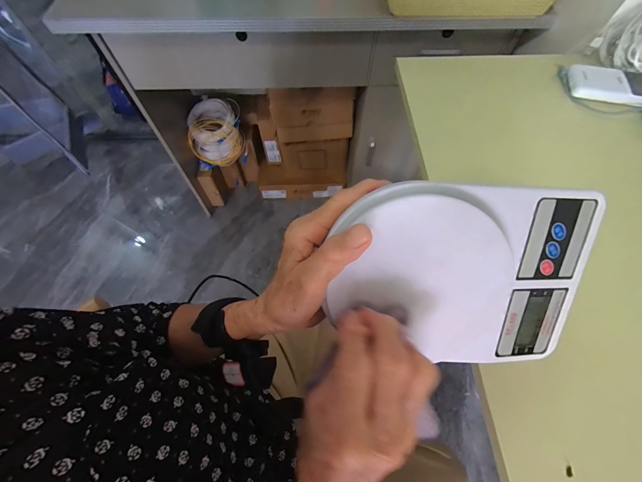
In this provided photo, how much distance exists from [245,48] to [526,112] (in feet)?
1.883

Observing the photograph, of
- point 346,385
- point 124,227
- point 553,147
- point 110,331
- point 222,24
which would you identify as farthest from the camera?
point 124,227

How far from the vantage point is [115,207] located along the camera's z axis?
1.307 metres

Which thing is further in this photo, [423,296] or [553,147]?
[553,147]

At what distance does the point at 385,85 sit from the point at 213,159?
26.40 inches

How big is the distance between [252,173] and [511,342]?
118.8cm

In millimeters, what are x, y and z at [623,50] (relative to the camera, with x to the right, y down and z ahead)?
(490, -309, 463)

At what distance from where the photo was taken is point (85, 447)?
17.6 centimetres

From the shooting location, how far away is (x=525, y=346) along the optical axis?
0.860ft

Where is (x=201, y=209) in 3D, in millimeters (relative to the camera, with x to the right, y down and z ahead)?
(-505, -133, 1208)

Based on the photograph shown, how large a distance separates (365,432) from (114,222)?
1.458 metres

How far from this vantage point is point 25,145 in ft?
4.887

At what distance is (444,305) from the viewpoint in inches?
8.83

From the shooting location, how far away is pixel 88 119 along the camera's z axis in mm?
1437

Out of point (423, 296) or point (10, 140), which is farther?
point (10, 140)

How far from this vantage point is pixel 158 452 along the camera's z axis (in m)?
0.202

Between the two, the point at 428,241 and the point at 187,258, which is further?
the point at 187,258

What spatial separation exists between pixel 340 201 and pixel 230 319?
14.8cm

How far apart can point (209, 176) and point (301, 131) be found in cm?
42.0

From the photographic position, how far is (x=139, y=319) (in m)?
0.313

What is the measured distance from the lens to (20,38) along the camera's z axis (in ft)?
4.540

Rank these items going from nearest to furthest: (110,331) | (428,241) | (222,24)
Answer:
(428,241) → (110,331) → (222,24)

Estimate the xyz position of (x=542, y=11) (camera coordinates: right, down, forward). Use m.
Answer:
(0.408, -0.424, 0.526)
